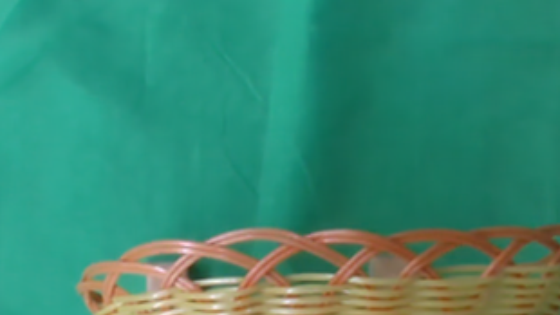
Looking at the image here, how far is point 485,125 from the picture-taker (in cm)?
45.7

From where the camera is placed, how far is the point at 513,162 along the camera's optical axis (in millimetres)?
460

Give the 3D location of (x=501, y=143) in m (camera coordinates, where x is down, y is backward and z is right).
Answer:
(-0.008, -0.459, 0.118)

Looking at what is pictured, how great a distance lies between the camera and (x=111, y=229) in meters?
0.432

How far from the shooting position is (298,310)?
308 millimetres

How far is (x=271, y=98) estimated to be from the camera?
1.447 ft

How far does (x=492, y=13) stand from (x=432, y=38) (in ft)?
0.115

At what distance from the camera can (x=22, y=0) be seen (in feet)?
1.382

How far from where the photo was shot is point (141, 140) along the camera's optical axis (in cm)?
43.2

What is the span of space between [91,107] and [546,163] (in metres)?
0.248

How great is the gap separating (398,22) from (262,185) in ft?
0.375

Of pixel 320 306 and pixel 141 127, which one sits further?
pixel 141 127

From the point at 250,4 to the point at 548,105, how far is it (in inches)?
6.70

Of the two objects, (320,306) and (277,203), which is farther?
(277,203)

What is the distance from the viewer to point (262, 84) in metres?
0.440

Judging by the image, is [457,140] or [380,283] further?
[457,140]

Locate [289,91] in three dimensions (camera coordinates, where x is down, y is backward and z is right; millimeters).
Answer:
(-36, -442, 5)

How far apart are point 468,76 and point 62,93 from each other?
8.64 inches

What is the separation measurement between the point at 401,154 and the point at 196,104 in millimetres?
115

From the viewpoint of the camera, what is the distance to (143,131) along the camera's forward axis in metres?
0.432

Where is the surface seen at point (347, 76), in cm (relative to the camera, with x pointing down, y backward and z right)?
(-4.4, -44.6, 3.6)
